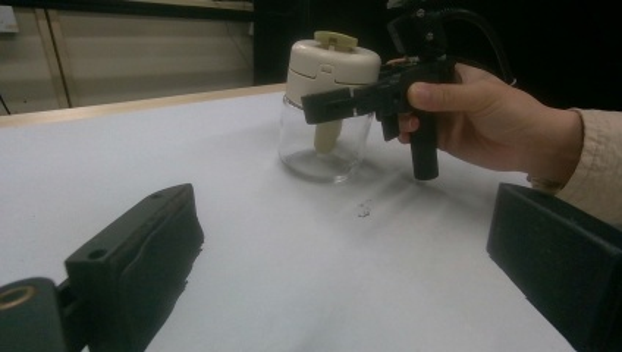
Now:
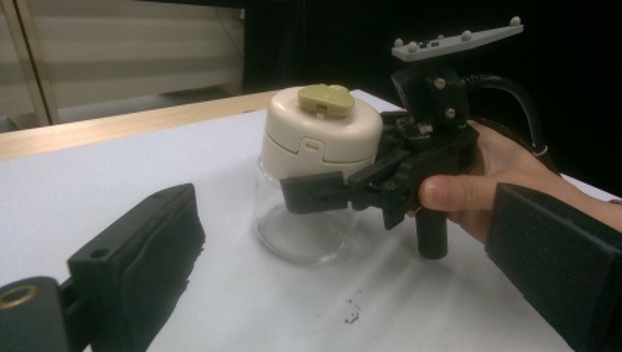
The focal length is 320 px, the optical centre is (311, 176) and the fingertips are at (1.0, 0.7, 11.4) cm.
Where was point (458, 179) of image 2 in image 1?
[439, 86]
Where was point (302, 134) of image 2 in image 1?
[318, 62]
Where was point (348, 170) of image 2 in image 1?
[354, 87]
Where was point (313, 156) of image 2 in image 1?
[327, 78]
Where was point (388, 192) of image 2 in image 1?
[382, 91]
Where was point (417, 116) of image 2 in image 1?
[406, 51]
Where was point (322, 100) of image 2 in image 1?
[333, 33]
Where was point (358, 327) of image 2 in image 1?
[369, 219]
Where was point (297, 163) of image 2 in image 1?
[315, 85]
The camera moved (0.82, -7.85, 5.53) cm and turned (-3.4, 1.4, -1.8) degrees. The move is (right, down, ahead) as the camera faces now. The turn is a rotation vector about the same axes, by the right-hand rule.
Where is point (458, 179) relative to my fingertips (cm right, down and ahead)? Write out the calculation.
In image 1: (439, 86)
Lens distortion: small
Without the rotation = (439, 86) rotated by (3.4, -1.4, 1.8) degrees = (435, 70)
Shift in y = 70 − 179 = -109 px
Pixels from centre = 70 − 176 = -106 px
Depth = (focal length × move down − pixels from centre × move ahead) ÷ shift = (320 × (-7.85) − (-106) × 5.53) ÷ (-109) = (-2512 − (-586.18)) ÷ (-109) = -1925.82 ÷ (-109) = 17.7 cm
Right of the camera = (x − centre x) × depth ÷ focal length = (458 − 311) × 17.7 ÷ 320 = 8.1 cm
Down from the camera = (y − centre y) × depth ÷ focal length = (179 − 176) × 17.7 ÷ 320 = 0.2 cm
Offset = (right, down, depth) − fingertips = (8.1, 0.2, 17.7) − (1.0, 0.7, 11.4) = (7.1, -0.5, 6.3) cm
Between the fingers? no
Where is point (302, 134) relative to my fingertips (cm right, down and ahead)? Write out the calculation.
In image 1: (318, 62)
Lens distortion: small
Without the rotation = (318, 62) rotated by (3.4, -1.4, 1.8) degrees = (314, 40)
Shift in y = 40 − 134 = -94 px
Pixels from centre = 40 − 176 = -136 px
Depth = (focal length × move down − pixels from centre × move ahead) ÷ shift = (320 × (-7.85) − (-136) × 5.53) ÷ (-94) = (-2512 − (-752.08)) ÷ (-94) = -1759.92 ÷ (-94) = 18.7 cm
Right of the camera = (x − centre x) × depth ÷ focal length = (302 − 311) × 18.7 ÷ 320 = -0.5 cm
Down from the camera = (y − centre y) × depth ÷ focal length = (134 − 176) × 18.7 ÷ 320 = -2.5 cm
Offset = (right, down, depth) − fingertips = (-0.5, -2.5, 18.7) − (1.0, 0.7, 11.4) = (-1.5, -3.2, 7.3) cm
Between the fingers? no
